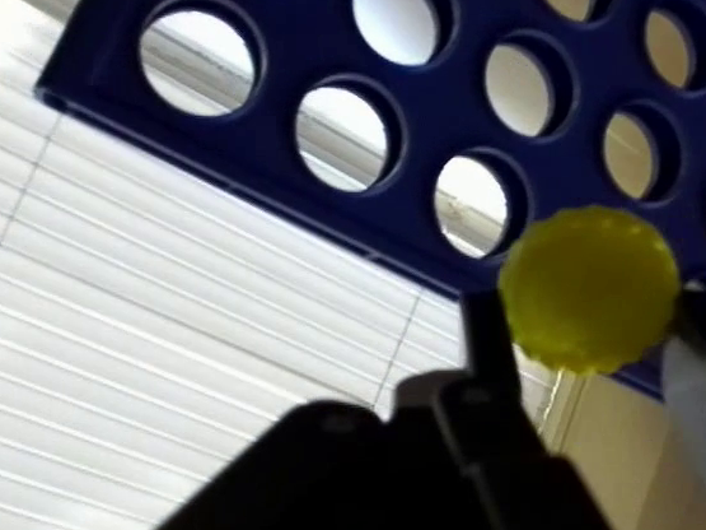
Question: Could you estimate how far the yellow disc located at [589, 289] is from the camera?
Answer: around 15.9 centimeters

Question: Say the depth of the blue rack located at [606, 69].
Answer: around 23.7 centimeters

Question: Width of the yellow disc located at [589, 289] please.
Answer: around 3.0 centimeters

